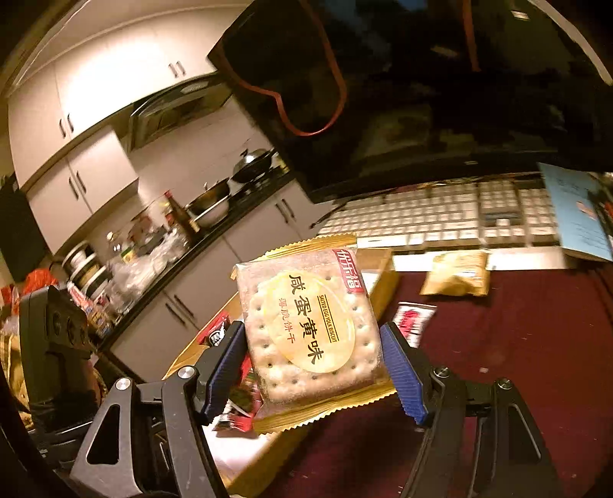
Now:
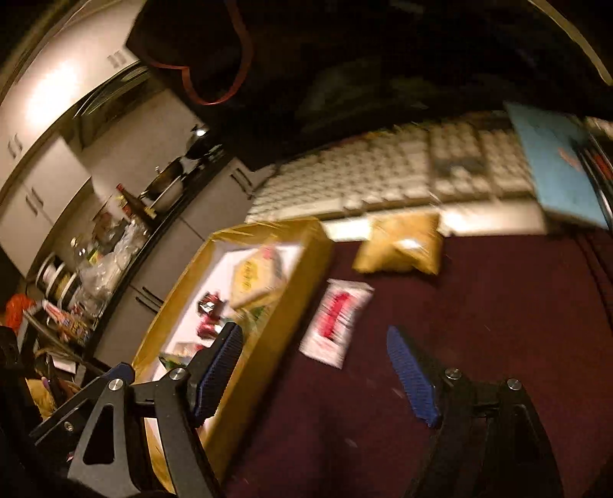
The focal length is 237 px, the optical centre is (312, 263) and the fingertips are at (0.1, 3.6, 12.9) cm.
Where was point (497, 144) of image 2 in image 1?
[531, 201]
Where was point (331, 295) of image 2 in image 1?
[403, 313]
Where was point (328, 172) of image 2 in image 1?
[393, 213]
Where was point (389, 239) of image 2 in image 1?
[450, 269]
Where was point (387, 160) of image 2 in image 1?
[445, 208]
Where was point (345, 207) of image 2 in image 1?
[410, 243]
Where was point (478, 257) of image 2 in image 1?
[516, 287]
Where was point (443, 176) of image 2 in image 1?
[490, 225]
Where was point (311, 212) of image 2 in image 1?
[380, 245]
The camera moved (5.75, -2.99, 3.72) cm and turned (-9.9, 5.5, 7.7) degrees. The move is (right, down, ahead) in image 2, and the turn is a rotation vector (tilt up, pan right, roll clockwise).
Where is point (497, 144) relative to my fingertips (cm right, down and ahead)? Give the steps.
Match in image 1: (531, 201)
Lens distortion: too large to triangulate
Estimated depth ≈ 17.5 cm
Right of the camera ≈ 20.3 cm
Down from the camera ≈ -13.0 cm
From the fingertips = (right, down, depth) - fingertips = (20.3, -13.0, 17.5) - (0.1, 3.6, 12.9) = (20.2, -16.6, 4.6) cm
If I closed now, would that point be between the fingertips? no
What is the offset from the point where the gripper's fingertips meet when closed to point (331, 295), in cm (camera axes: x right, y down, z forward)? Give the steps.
Match in image 1: (403, 313)
Lens distortion: too large to triangulate
Estimated depth ≈ 20.9 cm
Right of the camera = (x - centre x) · depth / focal length = (331 - 312) · 20.9 / 237 = 1.7 cm
Down from the camera = (y - centre y) · depth / focal length = (295 - 263) · 20.9 / 237 = 2.8 cm
From the fingertips = (right, down, depth) - fingertips = (1.7, 2.8, 20.9) - (0.1, 3.6, 12.9) = (1.6, -0.8, 8.0) cm
If I closed now, would that point be between the fingertips? no
